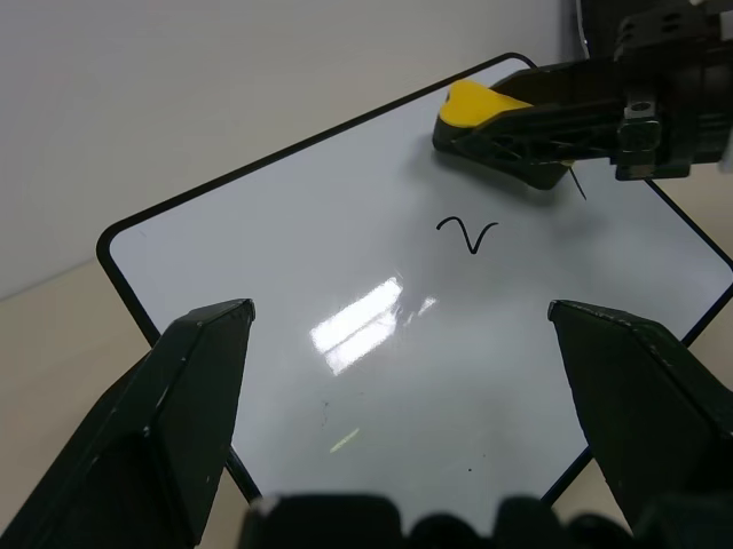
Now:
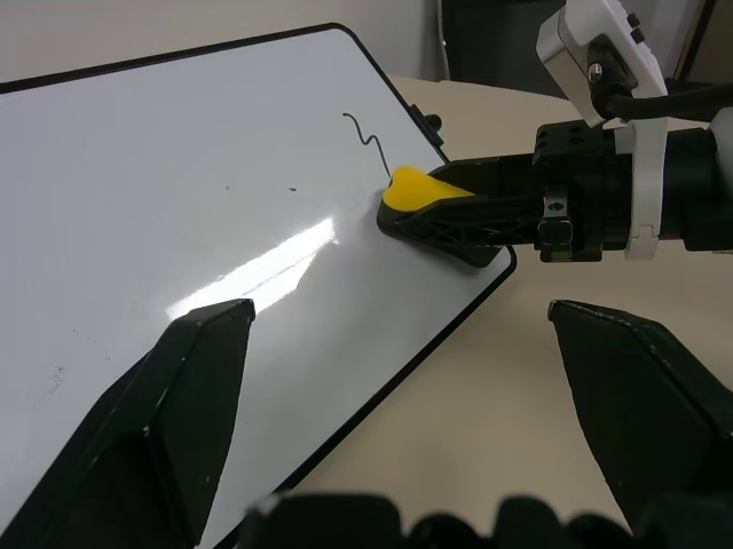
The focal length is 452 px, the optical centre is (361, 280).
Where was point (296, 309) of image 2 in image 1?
[513, 339]
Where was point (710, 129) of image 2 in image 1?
out of view
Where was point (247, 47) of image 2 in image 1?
[436, 91]
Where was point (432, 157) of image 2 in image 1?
hidden
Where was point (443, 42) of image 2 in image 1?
[584, 41]
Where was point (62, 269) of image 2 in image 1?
[317, 310]
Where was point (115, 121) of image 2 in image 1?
[340, 177]
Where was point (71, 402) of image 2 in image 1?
[338, 427]
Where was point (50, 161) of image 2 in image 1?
[298, 218]
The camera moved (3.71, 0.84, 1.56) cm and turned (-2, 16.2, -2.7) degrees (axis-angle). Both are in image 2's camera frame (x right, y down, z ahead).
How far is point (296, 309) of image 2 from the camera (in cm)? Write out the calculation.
In image 1: (513, 339)
Lens distortion: small
With the camera's turn undone = (513, 339) rotated by (2, -16.2, 2.7) degrees = (377, 324)
Shift in x = 377 - 296 = 81 px
Pixels from centre = 377 - 361 = 16 px
Depth = (focal length × move right - pixels from centre × move ahead) / shift = (452 × 3.71 - 16 × 1.56) / 81 = (1676.92 - 24.96) / 81 = 1651.96 / 81 = 20.4 cm
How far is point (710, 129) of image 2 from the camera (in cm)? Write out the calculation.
In image 1: out of view, so can't triangulate
Estimated depth ≈ 17.6 cm
